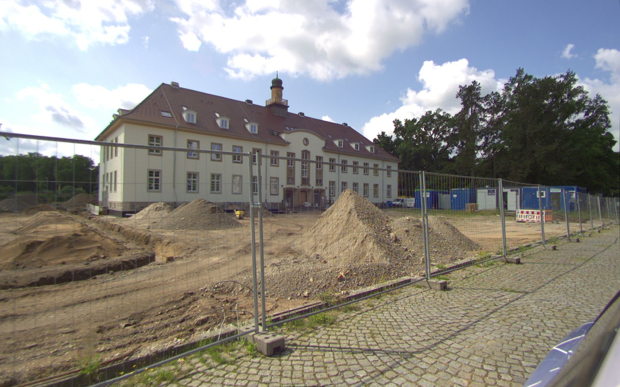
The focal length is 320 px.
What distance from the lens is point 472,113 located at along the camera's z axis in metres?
60.5

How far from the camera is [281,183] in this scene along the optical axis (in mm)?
46524

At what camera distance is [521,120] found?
51806 mm

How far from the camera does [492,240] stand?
50.1 feet

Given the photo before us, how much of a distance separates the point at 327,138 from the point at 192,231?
40166mm

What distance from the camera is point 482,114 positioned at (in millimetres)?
59486

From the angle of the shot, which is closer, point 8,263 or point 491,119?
point 8,263

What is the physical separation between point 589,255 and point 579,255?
264 millimetres

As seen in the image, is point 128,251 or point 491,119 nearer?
point 128,251

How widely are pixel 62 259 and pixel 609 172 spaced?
82.4m

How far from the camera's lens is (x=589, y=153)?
60116mm

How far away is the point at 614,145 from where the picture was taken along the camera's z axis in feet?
223

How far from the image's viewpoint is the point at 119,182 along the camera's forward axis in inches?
1354

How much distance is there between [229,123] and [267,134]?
18.6 ft

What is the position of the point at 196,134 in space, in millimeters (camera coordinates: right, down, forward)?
(-13152, -6415, 38579)

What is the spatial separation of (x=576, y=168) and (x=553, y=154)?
533 centimetres

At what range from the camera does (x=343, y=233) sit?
10.1 metres

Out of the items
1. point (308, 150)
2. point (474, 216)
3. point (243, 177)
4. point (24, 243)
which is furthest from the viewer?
point (308, 150)

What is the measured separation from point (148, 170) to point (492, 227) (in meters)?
33.4

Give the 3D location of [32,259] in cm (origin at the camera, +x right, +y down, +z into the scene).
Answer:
(-786, 193, 922)

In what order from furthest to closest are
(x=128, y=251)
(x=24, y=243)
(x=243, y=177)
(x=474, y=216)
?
1. (x=243, y=177)
2. (x=474, y=216)
3. (x=128, y=251)
4. (x=24, y=243)

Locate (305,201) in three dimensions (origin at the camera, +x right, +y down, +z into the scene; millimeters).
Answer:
(-15, 1712, 50522)

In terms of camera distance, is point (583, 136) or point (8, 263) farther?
point (583, 136)
